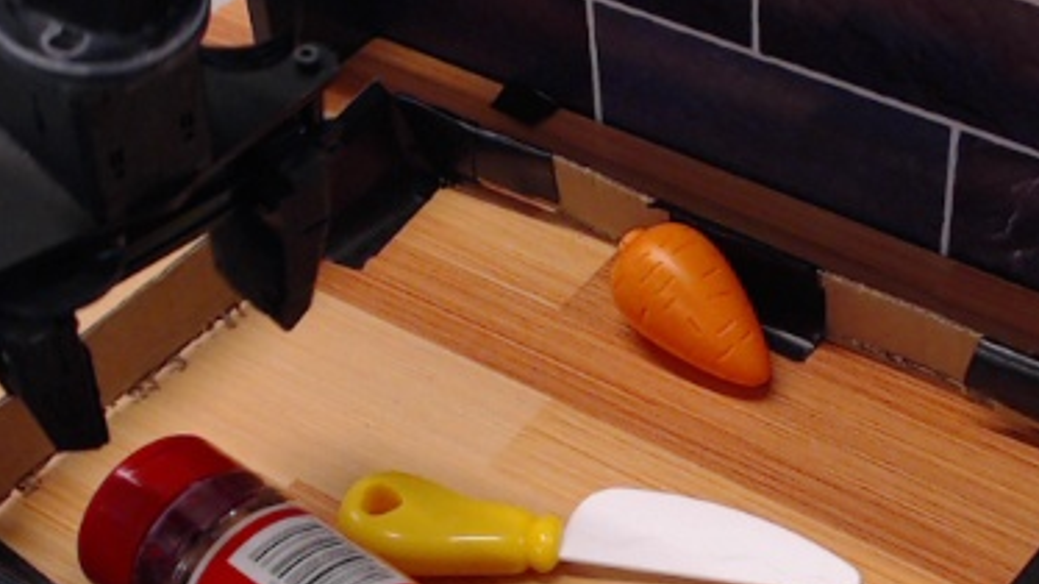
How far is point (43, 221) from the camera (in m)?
0.33
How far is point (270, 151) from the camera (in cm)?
37.0
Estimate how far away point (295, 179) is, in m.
0.37
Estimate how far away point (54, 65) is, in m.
0.30
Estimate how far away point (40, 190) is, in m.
0.34
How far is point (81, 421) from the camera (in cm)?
36.7
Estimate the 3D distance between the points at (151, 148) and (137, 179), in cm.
0.7
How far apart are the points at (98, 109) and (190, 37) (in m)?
0.02
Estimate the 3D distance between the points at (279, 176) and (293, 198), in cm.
0.7
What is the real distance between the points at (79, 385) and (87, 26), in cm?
8.7
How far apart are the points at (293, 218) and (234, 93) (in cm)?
3.0
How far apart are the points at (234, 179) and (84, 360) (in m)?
0.05
